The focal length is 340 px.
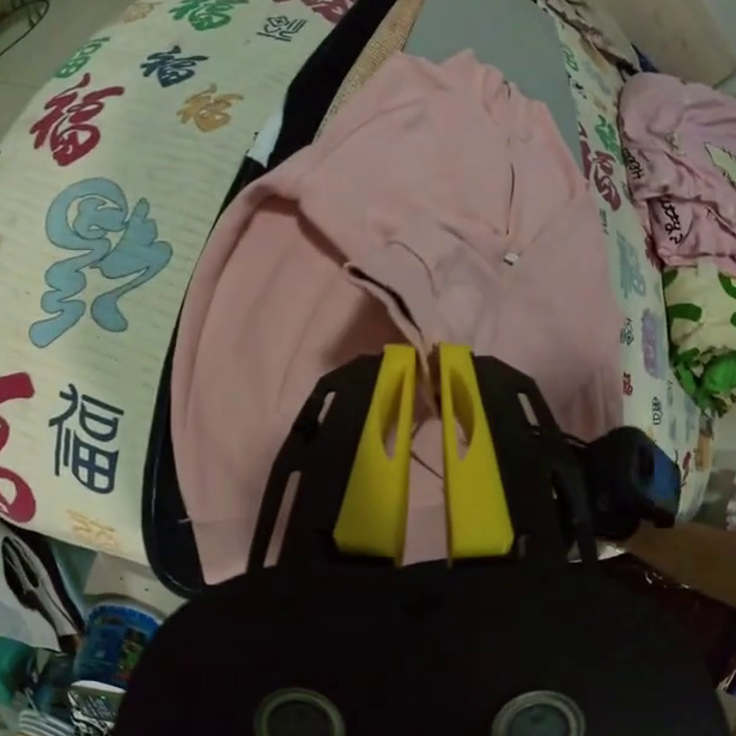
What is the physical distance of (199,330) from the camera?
341 millimetres

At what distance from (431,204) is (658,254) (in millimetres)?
910

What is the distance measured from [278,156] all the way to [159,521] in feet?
1.488

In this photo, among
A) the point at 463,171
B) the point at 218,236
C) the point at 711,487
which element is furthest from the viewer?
the point at 711,487

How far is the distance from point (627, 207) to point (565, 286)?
1.919ft

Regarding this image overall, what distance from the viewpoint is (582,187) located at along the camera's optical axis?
59.8 cm

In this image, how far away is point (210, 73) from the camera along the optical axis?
1.116ft

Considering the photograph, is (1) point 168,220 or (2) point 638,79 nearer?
(1) point 168,220

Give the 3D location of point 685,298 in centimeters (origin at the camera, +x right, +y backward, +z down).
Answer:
(99.4, -73.5, -20.3)

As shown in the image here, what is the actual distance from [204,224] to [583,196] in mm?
757

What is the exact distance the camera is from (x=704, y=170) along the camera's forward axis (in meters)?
0.613

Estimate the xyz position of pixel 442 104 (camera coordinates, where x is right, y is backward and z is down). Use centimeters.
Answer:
(11.4, -46.9, -46.3)

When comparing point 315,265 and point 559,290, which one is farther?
point 559,290

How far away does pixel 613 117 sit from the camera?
2.620 feet

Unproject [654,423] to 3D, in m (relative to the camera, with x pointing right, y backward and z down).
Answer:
(0.788, -0.713, 0.176)

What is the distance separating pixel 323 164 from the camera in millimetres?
374

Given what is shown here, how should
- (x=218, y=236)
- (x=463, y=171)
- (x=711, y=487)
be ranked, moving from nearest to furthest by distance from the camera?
(x=218, y=236) < (x=463, y=171) < (x=711, y=487)

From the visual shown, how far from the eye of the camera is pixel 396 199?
414mm

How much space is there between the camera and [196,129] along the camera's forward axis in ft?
1.123

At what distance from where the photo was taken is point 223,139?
0.353 m

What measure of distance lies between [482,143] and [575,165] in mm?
298

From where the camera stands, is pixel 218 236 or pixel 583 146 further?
pixel 583 146

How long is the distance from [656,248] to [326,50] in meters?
1.095
